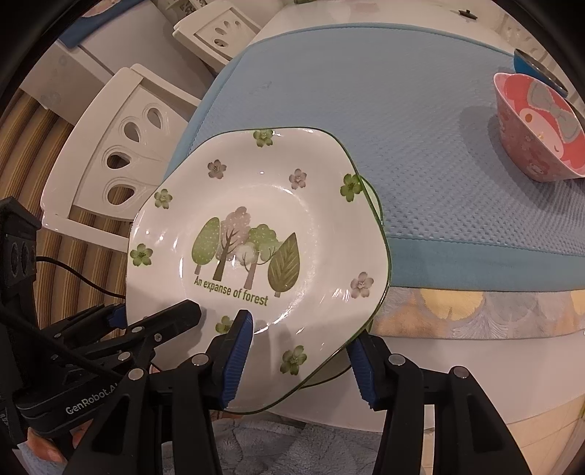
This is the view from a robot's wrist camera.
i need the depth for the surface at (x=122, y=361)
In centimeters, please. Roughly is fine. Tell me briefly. Looks like 6 centimetres.
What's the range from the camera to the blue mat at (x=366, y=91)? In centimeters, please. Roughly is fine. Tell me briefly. Depth: 19 centimetres.
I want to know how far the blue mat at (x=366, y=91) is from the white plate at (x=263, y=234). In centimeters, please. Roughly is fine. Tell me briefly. Looks like 20 centimetres.
